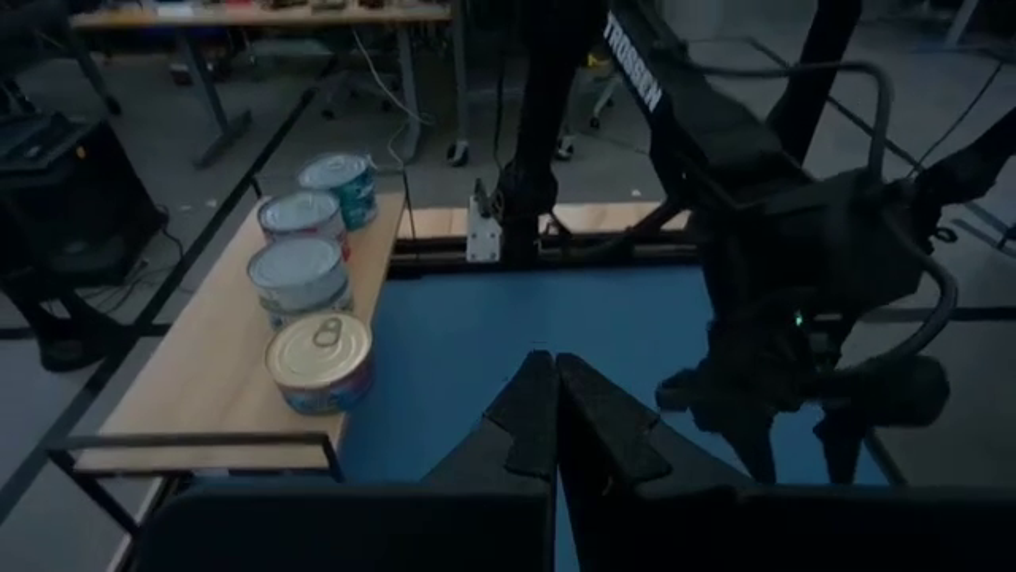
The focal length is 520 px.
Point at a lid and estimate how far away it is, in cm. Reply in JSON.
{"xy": [319, 348], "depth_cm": 42.2}
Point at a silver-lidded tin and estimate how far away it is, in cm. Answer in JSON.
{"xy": [302, 213], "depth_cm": 53.9}
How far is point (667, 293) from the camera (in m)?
0.75
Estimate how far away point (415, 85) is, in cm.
287.3
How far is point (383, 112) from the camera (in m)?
3.42
